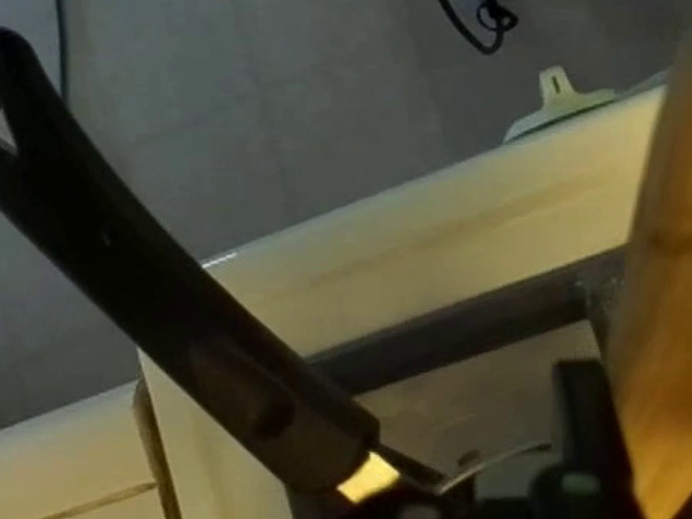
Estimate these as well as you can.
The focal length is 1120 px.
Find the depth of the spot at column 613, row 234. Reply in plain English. Seen from the camera, the spot at column 613, row 234 lies at a depth of 14.7 inches.
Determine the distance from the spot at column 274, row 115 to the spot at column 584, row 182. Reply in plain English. The vector from the spot at column 274, row 115 to the spot at column 584, row 182 has a length of 47.4 inches.
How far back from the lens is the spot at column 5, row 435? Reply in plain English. Along the camera's viewing axis, the spot at column 5, row 435 is 18.2 inches out.
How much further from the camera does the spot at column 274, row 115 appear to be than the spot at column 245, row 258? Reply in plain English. The difference in camera distance, the spot at column 274, row 115 minus the spot at column 245, row 258, is 44.7 inches.
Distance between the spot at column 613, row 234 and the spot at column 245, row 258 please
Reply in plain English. The segment joining the spot at column 613, row 234 and the spot at column 245, row 258 has a length of 5.4 inches.
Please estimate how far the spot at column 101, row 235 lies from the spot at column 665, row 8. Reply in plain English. The 3D distance between the spot at column 101, row 235 and the spot at column 665, row 8 comes to 46.2 inches.
